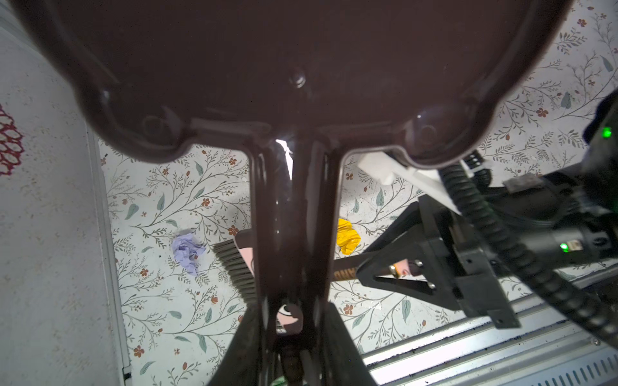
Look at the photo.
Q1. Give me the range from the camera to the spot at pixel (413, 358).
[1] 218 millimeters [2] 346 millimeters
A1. [2] 346 millimeters

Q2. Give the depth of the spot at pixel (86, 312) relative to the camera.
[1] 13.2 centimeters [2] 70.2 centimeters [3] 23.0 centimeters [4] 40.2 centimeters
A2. [4] 40.2 centimeters

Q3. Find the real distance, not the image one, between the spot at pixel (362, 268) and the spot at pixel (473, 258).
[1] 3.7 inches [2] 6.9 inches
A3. [1] 3.7 inches

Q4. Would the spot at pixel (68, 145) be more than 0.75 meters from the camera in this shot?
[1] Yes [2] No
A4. [2] No

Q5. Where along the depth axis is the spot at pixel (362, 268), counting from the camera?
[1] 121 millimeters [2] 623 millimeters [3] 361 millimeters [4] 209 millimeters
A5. [4] 209 millimeters

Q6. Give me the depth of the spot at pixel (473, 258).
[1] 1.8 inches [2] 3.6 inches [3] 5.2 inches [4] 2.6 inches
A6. [3] 5.2 inches

